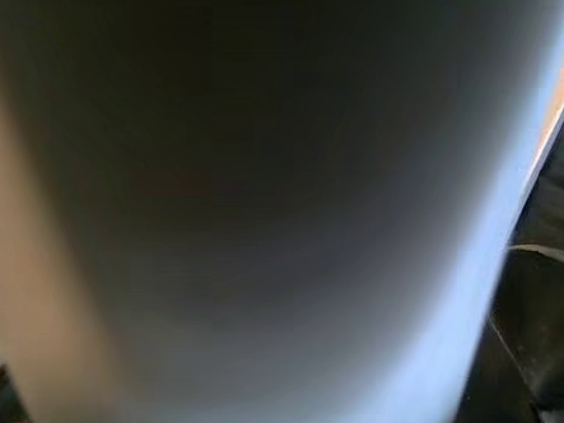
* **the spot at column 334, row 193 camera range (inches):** 2.0
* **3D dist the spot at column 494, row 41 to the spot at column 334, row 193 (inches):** 1.1
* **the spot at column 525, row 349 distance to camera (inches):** 3.1
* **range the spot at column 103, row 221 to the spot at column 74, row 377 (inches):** 0.9
